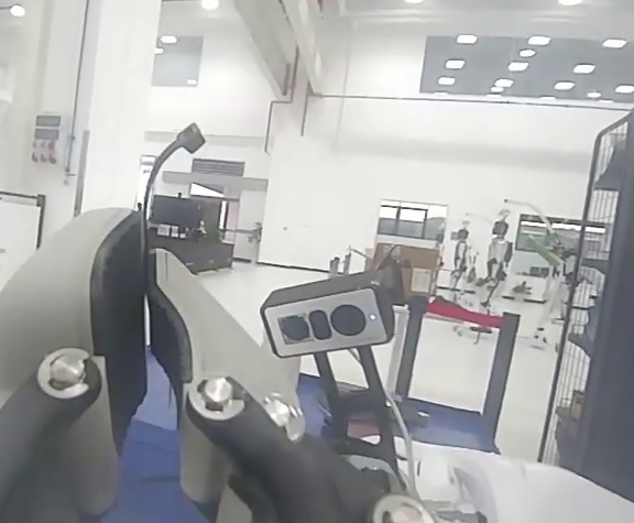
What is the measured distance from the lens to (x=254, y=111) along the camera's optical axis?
749.6cm

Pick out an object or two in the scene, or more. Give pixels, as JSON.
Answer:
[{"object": "black zip tie", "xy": [167, 156]}]

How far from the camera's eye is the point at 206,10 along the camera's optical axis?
6.826 metres

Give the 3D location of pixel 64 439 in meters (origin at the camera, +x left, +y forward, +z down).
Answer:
(0.038, 0.075, 0.028)

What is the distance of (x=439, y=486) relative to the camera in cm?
35.9

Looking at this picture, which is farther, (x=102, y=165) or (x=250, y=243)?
(x=250, y=243)

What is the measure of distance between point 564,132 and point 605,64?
3.098 feet

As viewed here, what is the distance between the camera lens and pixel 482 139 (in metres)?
7.624

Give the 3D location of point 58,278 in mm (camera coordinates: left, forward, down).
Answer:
(47, 91, 3)

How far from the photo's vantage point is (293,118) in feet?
25.585

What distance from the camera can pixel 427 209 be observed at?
25.157ft

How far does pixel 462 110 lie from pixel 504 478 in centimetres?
776.5

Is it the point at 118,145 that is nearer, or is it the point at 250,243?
the point at 118,145

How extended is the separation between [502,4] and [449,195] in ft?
7.766

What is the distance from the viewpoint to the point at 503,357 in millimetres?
2400

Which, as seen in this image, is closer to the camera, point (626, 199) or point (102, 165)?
point (626, 199)

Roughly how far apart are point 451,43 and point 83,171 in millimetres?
5454

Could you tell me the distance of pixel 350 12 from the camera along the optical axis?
7634 mm
